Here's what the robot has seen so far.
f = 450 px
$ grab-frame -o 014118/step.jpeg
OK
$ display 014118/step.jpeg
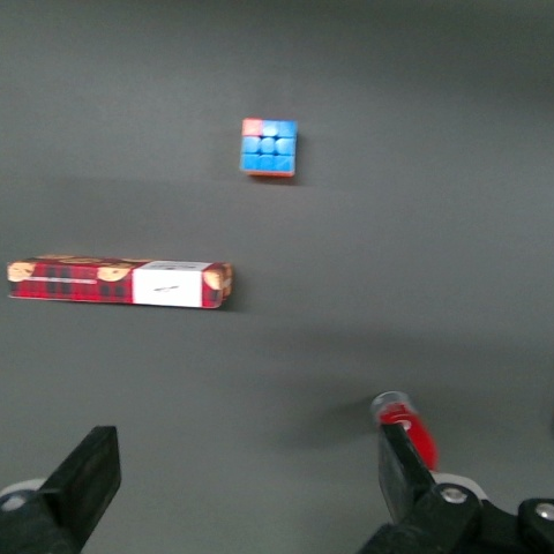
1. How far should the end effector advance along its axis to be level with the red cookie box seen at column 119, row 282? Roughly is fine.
around 13in
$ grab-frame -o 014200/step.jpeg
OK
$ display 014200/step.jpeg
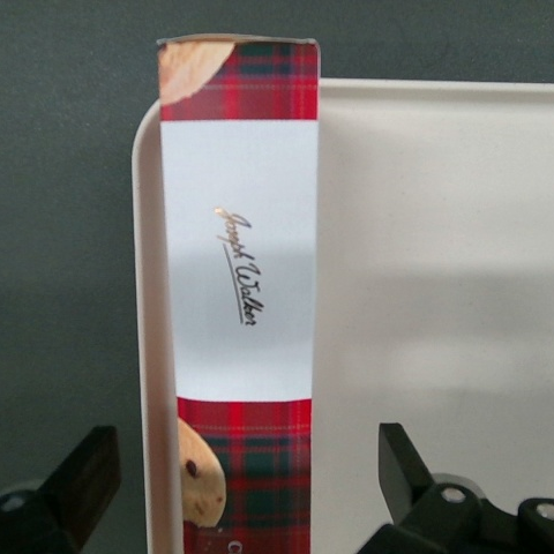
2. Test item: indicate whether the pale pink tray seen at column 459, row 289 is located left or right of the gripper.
right
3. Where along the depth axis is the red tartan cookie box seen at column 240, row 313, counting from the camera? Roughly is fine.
around 5in
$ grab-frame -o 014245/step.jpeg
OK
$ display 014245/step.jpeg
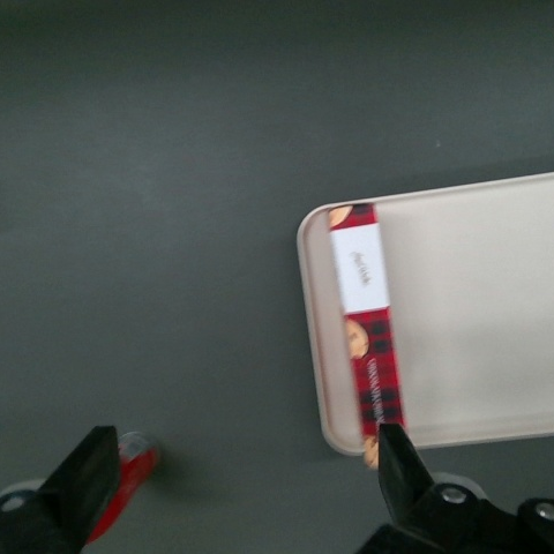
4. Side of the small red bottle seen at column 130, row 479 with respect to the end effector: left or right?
left
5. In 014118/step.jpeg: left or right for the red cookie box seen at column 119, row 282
left
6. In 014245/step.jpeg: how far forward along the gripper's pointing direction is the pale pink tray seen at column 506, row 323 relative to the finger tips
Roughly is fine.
around 11in
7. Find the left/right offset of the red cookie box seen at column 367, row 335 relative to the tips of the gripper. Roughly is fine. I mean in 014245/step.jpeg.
right 4in
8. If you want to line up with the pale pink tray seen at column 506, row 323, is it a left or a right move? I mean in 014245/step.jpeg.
right
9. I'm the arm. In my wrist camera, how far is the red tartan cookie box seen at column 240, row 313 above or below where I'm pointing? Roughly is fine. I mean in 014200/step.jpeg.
up 2in
